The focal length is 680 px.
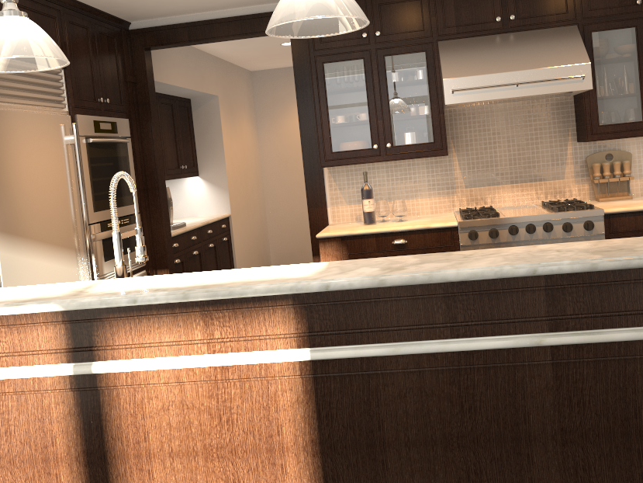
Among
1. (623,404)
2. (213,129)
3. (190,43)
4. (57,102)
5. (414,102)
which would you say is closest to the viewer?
(623,404)

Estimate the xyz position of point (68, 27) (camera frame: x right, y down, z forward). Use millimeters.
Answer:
(-1613, -1363, 4328)

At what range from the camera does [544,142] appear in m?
4.87

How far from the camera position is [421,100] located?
4.68 metres

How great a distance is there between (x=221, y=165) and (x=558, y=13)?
397 centimetres

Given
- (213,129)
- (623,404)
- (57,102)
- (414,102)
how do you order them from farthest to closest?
(213,129)
(414,102)
(57,102)
(623,404)

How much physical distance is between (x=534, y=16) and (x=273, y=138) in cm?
474

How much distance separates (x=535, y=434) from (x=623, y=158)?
348 cm

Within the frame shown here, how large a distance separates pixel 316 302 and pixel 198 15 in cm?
388

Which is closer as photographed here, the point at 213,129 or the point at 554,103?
the point at 554,103

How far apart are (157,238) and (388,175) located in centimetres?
187

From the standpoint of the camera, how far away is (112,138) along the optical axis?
4.83 m

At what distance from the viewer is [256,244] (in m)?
8.30

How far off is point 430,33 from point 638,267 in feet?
10.7

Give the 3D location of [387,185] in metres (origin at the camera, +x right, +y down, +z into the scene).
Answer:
(0.49, -0.41, 5.09)

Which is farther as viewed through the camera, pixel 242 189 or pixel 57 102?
pixel 242 189

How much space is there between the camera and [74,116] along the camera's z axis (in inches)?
171

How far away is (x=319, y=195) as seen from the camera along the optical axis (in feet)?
17.0

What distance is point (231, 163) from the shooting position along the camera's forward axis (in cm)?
751

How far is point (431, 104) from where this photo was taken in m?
4.66

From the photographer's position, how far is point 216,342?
1.93 metres

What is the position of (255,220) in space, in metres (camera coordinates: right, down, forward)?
(-0.80, -0.25, 8.34)

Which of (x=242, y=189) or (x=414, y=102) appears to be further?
(x=242, y=189)
